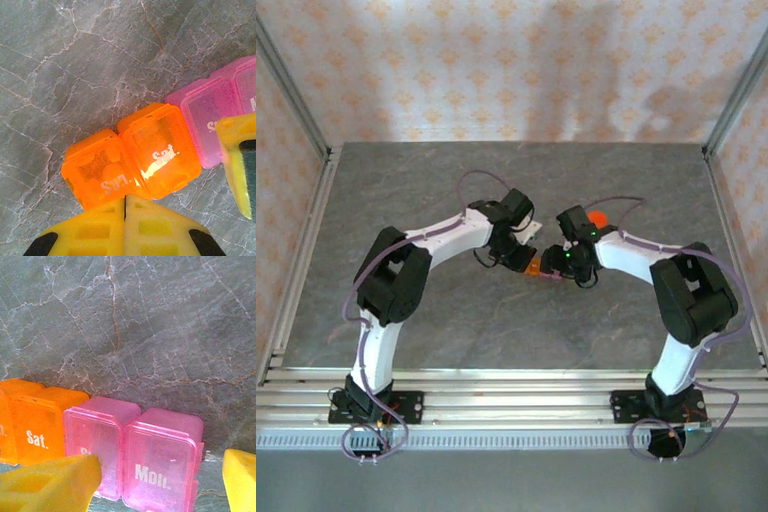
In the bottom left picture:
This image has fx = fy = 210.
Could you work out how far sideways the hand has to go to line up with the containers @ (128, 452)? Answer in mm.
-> 12 mm left
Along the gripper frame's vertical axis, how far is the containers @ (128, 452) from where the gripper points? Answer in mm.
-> 11 mm up
